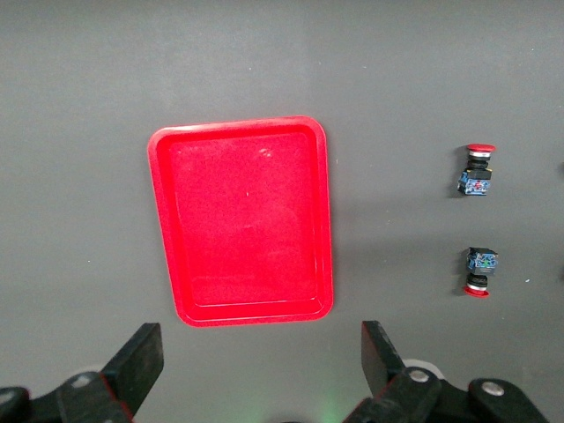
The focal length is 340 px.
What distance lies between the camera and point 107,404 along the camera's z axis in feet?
0.290

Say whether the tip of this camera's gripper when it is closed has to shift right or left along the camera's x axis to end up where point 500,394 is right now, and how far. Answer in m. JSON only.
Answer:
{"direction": "right", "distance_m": 0.069}

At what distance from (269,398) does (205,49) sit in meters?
0.617

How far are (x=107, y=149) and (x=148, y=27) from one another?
0.191 meters

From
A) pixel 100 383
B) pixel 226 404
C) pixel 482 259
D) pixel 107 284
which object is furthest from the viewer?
pixel 226 404

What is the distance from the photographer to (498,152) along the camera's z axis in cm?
52.9

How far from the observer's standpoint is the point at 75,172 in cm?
54.1

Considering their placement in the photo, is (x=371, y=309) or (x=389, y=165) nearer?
(x=389, y=165)

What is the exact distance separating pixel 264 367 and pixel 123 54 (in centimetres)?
57.2

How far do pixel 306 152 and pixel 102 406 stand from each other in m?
0.471

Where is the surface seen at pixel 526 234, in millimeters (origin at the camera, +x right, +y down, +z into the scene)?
(403, 33, 564)

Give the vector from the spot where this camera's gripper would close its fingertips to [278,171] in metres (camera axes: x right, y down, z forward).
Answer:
(0.001, -0.131, 0.372)

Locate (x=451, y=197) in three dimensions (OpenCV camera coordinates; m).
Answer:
(0.269, -0.028, 0.548)

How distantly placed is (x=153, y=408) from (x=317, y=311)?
0.381 metres

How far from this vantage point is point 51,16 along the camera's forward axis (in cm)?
48.3

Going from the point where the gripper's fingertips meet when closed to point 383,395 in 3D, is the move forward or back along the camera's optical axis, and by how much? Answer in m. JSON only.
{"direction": "back", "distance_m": 0.070}

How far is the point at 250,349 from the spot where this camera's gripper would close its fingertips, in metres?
0.496

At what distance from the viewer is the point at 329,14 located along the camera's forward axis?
0.481 m

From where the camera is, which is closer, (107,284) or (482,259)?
(482,259)

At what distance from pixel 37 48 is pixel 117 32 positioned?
121 millimetres

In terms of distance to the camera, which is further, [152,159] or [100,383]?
[152,159]

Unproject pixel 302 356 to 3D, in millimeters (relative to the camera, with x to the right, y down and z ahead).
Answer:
(33, 259, 625)

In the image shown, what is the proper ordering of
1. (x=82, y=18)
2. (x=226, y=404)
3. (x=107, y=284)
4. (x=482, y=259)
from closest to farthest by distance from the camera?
(x=82, y=18) < (x=482, y=259) < (x=107, y=284) < (x=226, y=404)

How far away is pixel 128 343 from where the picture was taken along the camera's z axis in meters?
0.131

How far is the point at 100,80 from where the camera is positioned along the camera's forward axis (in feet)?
1.657

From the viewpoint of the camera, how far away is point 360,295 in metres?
0.594

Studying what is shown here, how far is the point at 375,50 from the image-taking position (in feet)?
1.616
